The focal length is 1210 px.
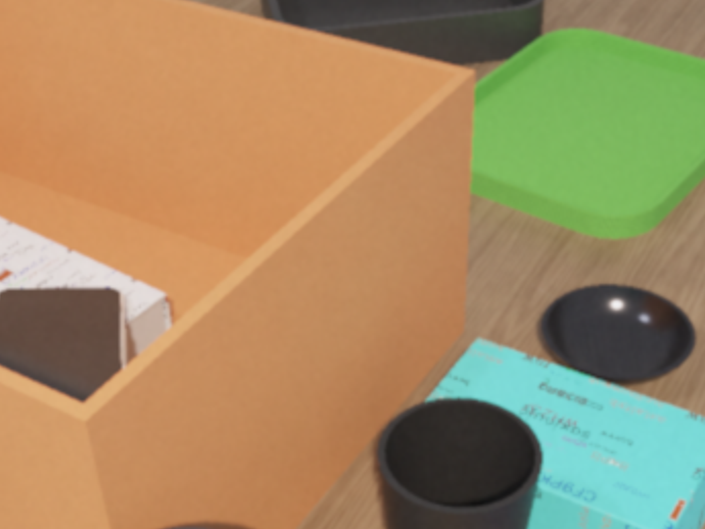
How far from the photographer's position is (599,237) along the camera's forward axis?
800 mm

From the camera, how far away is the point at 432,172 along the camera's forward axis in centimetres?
61.8

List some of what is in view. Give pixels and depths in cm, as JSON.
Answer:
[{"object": "bowl", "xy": [618, 333], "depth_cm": 71.4}, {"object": "tray", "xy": [605, 129], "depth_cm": 90.7}]

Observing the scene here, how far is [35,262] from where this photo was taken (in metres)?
0.73

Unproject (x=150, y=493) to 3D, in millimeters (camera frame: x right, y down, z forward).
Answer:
(-80, 91, 473)

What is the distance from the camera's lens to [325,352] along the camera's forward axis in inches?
22.54

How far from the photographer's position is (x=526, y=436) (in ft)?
1.62

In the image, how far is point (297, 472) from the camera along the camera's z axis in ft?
1.92

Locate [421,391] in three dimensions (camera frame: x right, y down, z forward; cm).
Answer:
(3.9, 7.2, 68.3)

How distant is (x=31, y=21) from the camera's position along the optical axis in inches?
30.66

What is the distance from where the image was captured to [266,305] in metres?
0.51
